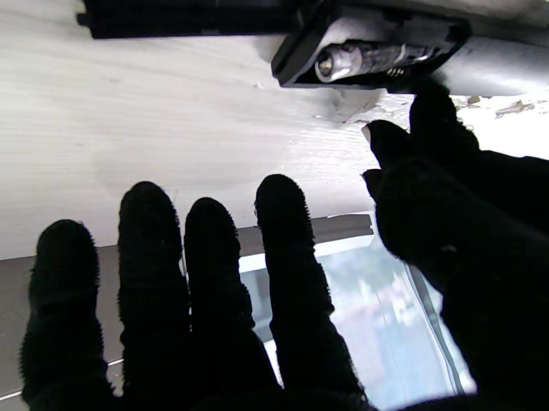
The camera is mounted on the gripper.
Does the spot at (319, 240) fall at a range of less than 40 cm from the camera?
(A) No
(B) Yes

(A) No

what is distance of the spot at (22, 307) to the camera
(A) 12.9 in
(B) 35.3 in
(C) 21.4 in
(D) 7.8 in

(A) 12.9 in

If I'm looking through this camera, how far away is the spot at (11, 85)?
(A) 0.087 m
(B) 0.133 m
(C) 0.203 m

(A) 0.087 m

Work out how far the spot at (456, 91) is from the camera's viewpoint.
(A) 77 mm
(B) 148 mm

(B) 148 mm

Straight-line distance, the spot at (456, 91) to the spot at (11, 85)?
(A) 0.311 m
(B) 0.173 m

(B) 0.173 m

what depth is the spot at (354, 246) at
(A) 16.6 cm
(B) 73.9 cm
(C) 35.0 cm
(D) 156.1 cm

(B) 73.9 cm

